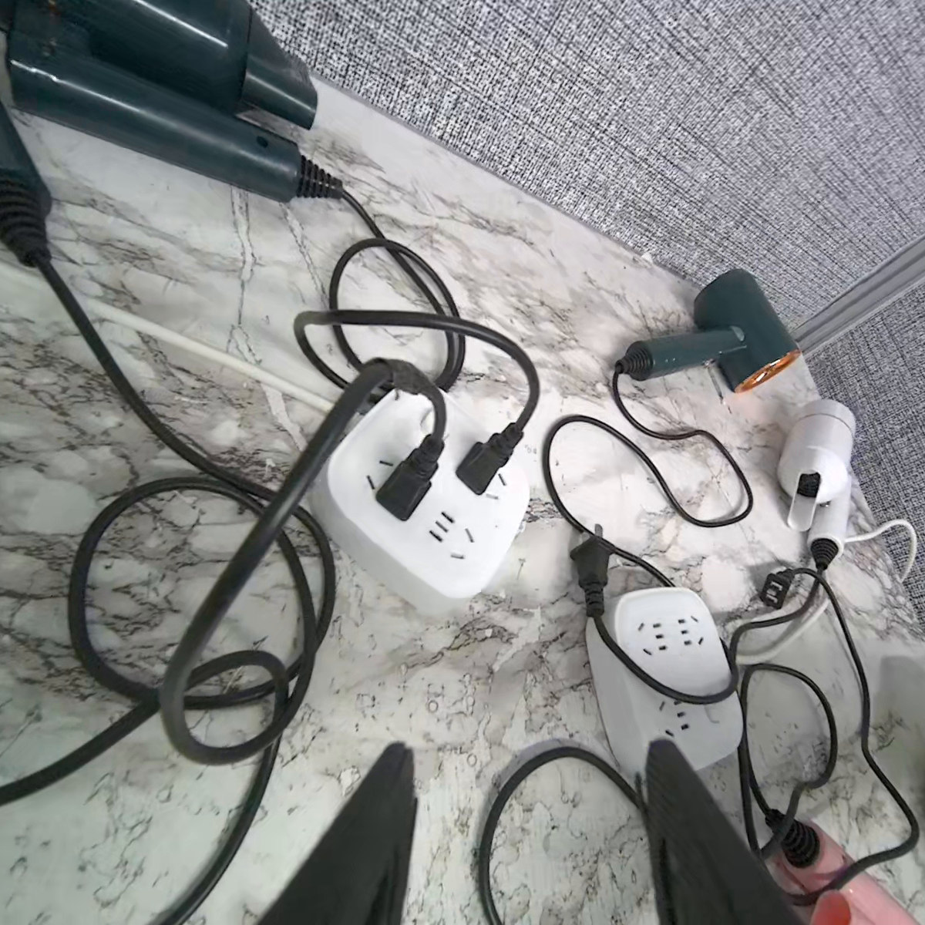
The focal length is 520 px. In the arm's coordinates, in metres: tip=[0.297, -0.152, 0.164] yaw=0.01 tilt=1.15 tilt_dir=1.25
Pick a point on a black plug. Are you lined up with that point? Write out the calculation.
Black plug: at (405, 486)
Spot straight below the gripper: (294, 798)
Offset right in the picture ≈ 0.011 m
Offset up in the picture ≈ 0.112 m
Picture right, in the arm's axes = (cos(yaw), sin(yaw)) = (cos(0.01), sin(0.01)) = (1.000, 0.010)
Picture up, in the arm's axes = (-sin(yaw), cos(yaw)) = (-0.010, 1.000)
Move = offset right · picture right + offset up · picture up = 0.011 · (1.000, 0.010) + 0.112 · (-0.010, 1.000) = (0.010, 0.112) m
Goal = tip + move = (0.297, -0.152) + (0.010, 0.112) = (0.307, -0.040) m
Length of the move = √(0.010² + 0.112²) = 0.112 m
Lined up (within 0.02 m)? 0.112 ≥ 0.02, so no
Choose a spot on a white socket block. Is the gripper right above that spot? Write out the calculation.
White socket block: at (436, 556)
Spot straight below the gripper: (294, 798)
Offset right in the picture ≈ 0.036 m
Offset up in the picture ≈ 0.091 m
Picture right, in the arm's axes = (cos(yaw), sin(yaw)) = (cos(0.01), sin(0.01)) = (1.000, 0.010)
Picture up, in the arm's axes = (-sin(yaw), cos(yaw)) = (-0.010, 1.000)
Move = offset right · picture right + offset up · picture up = 0.036 · (1.000, 0.010) + 0.091 · (-0.010, 1.000) = (0.035, 0.091) m
Goal = tip + move = (0.297, -0.152) + (0.035, 0.091) = (0.332, -0.061) m
Length of the move = √(0.035² + 0.091²) = 0.097 m
Lined up (within 0.02 m)? 0.097 ≥ 0.02, so no
